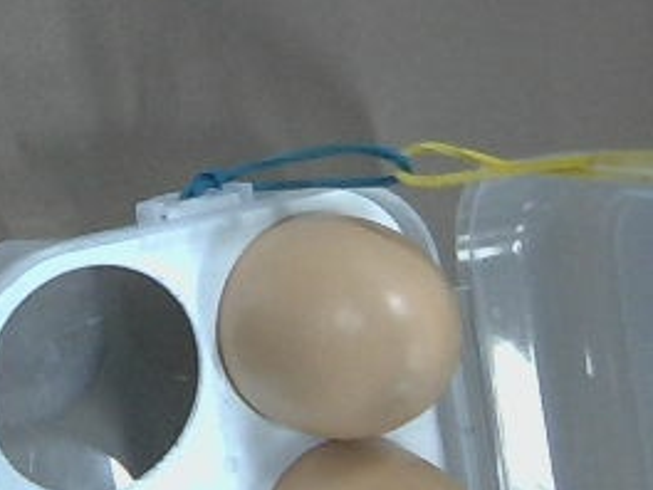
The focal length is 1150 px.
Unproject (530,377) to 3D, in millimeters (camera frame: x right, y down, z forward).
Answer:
(47, 31, 283)

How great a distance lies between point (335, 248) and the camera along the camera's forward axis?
224 mm

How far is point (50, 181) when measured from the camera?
0.238 m

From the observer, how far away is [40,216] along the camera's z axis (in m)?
0.237

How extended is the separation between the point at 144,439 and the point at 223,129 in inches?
2.75

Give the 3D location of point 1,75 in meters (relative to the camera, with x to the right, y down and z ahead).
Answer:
(-0.067, -0.035, 0.231)

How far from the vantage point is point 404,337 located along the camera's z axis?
21.9cm

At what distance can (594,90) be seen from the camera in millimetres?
315

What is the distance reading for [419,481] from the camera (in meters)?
0.236

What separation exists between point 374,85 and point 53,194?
85 millimetres

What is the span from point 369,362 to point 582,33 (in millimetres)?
135

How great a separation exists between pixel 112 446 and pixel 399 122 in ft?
0.339

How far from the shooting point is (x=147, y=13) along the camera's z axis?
0.808ft

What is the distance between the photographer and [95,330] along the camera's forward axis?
9.41 inches

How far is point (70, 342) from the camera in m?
0.236

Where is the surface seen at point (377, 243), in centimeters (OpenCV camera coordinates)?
(1.0, 0.0, 22.6)
